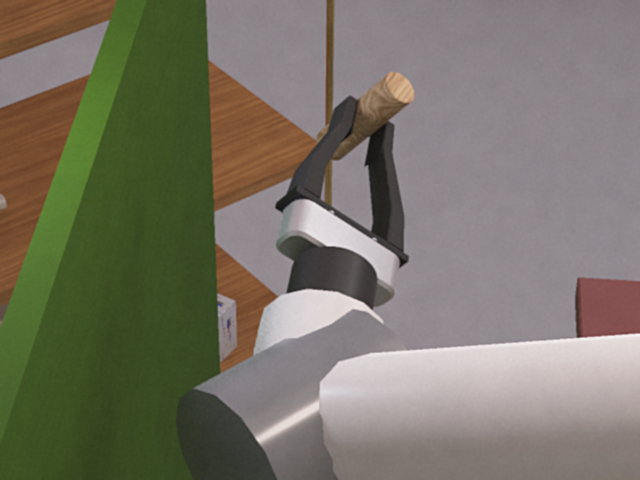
Depth reading at the cylinder near (375,110)?
Answer: 114.2 cm
The surface at (391,164) — depth?
Answer: 114.2 cm
Which is closer to the camera if you compare the surface at (403,68) and the surface at (341,283)?
Answer: the surface at (341,283)
How far apart are the cylinder near (375,110) and the surface at (386,405) in real space, point to point?
Answer: 27.9 cm
Give me the range from the camera to the surface at (337,457).
Answer: 94.1 cm
